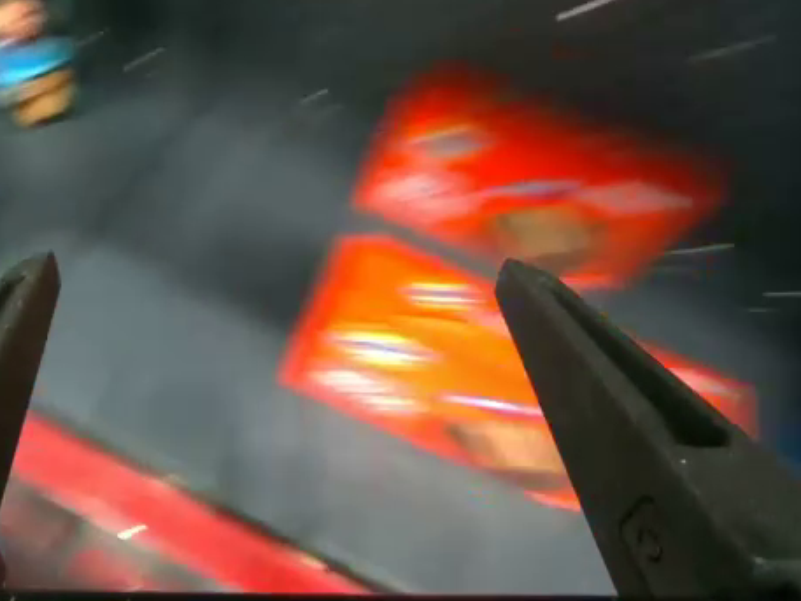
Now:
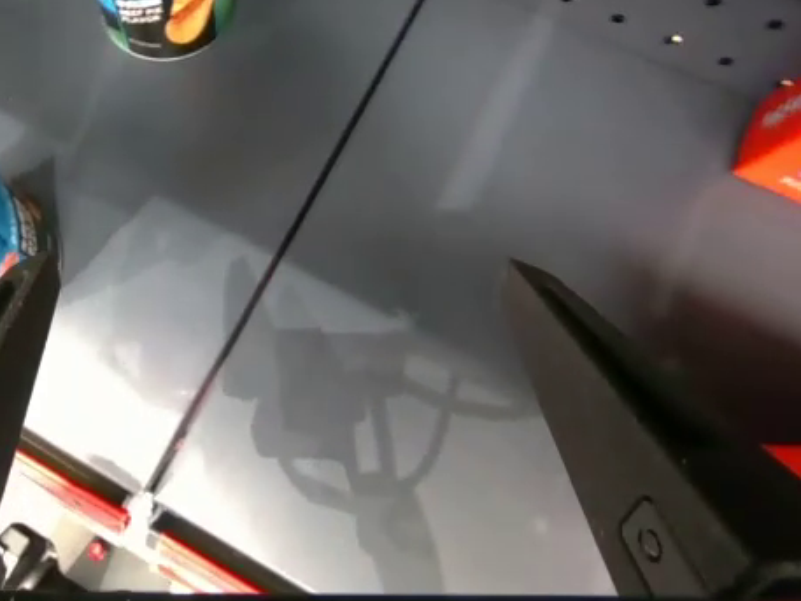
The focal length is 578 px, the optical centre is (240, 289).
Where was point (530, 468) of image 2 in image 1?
[262, 357]
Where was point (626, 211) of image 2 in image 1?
[334, 214]
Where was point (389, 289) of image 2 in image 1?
[175, 251]
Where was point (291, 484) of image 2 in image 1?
[91, 364]
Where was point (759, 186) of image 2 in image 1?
[415, 205]
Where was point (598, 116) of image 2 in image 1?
[319, 164]
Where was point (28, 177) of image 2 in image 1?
out of view
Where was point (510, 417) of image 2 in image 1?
[251, 327]
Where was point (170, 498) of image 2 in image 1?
out of view
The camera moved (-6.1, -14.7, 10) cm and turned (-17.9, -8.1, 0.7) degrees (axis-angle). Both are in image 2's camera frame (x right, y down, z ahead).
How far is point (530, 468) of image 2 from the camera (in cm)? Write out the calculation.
Same point in image 1: (262, 357)
Lens distortion: small
With the camera's turn undone = (262, 357) rotated by (17.9, 8.1, -0.7) degrees = (346, 173)
Shift in y = 173 - 468 = -295 px
Pixels from centre = 173 - 289 = -116 px
Depth = (focal length · move down - pixels from centre · move ahead) / shift = (578 · (-14.7) - (-116) · 10) / (-295) = (-8496.6 - (-1160)) / (-295) = -7336.6 / (-295) = 24.9 cm
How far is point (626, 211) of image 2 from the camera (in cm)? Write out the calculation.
Same point in image 1: (334, 214)
Lens distortion: small
With the camera's turn undone = (334, 214) rotated by (17.9, 8.1, -0.7) degrees = (433, 7)
Shift in y = 7 - 211 = -204 px
Pixels from centre = 7 - 289 = -282 px
Depth = (focal length · move down - pixels from centre · move ahead) / shift = (578 · (-14.7) - (-282) · 10) / (-204) = (-8496.6 - (-2820)) / (-204) = -5676.6 / (-204) = 27.8 cm
